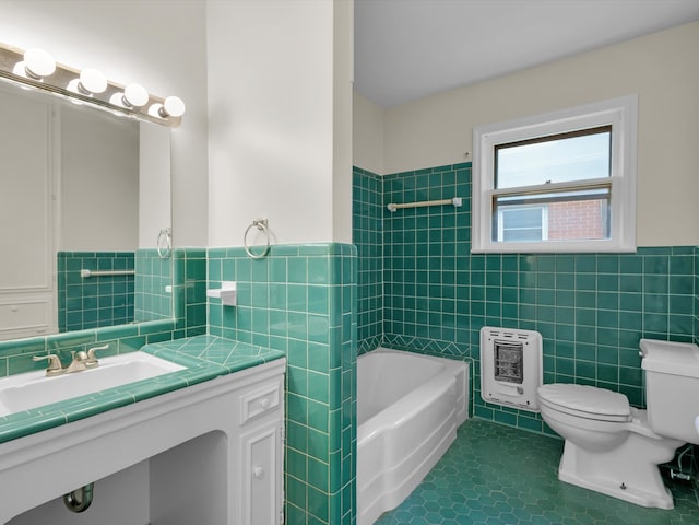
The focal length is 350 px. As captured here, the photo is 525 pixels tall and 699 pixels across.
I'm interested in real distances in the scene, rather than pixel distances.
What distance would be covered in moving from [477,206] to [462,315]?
2.71ft

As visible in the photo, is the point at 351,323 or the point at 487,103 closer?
the point at 351,323

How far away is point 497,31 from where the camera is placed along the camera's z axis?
2.02 metres

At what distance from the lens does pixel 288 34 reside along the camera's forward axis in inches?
56.0

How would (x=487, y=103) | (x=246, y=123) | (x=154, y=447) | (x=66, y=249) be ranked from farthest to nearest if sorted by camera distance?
1. (x=487, y=103)
2. (x=246, y=123)
3. (x=66, y=249)
4. (x=154, y=447)

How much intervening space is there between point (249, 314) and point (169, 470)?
0.72m

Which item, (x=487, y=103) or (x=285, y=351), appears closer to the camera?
(x=285, y=351)

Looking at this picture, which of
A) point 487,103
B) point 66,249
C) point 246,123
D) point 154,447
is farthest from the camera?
point 487,103

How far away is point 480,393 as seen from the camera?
259cm

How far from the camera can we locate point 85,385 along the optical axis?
4.04 feet

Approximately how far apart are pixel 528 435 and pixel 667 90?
2.27 meters

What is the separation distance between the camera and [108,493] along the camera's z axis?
57.0 inches

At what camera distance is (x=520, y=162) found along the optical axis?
2.54m

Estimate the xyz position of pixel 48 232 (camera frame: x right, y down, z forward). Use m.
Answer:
(-1.08, -0.11, 1.26)

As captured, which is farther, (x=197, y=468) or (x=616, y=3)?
(x=616, y=3)

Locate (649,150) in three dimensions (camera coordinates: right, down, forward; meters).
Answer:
(1.75, -0.65, 2.05)

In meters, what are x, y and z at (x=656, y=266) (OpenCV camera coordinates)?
(1.78, 0.02, 2.03)

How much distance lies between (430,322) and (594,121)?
5.74ft

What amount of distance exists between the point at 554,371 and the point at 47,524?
8.86ft

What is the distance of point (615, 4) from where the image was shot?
71.0 inches

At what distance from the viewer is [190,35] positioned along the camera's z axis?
1675 mm

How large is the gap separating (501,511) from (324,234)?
1.58 m

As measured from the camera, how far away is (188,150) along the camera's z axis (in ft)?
5.46
